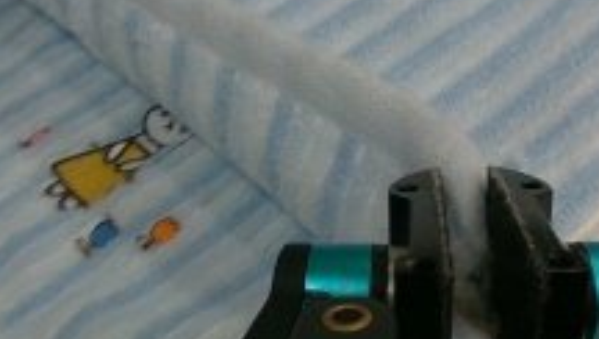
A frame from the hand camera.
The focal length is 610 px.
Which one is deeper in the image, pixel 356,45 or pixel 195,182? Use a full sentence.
Comparing how far pixel 195,182 and pixel 356,45 are from the camera, the farther is pixel 356,45.

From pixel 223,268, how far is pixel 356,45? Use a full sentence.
In the real scene, pixel 223,268 and pixel 356,45 are separated by 0.093 m, point to point.

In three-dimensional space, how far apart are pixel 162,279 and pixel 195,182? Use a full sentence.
Pixel 162,279 and pixel 195,182 are 0.032 m apart.

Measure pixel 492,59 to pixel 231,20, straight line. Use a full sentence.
The distance separating pixel 492,59 and pixel 231,20 is roughly 0.085 m.

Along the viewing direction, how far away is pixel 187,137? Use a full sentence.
Measured from the camera, pixel 187,137 is 0.195 m away.

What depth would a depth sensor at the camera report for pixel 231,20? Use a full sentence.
Measured from the camera, pixel 231,20 is 0.171 m away.

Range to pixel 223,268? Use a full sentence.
Along the camera's viewing axis, pixel 223,268 is 0.161 m out.

